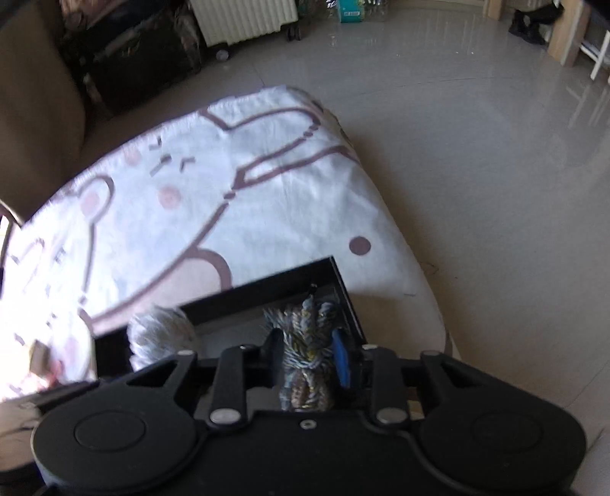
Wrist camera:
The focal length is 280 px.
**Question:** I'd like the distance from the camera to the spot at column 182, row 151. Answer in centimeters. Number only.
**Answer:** 33.9

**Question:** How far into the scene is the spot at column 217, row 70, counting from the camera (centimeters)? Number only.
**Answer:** 77.4

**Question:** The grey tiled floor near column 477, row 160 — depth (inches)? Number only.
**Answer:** 19.1

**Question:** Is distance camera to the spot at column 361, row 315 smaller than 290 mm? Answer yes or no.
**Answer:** yes

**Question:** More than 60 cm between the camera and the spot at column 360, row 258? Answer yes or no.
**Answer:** no

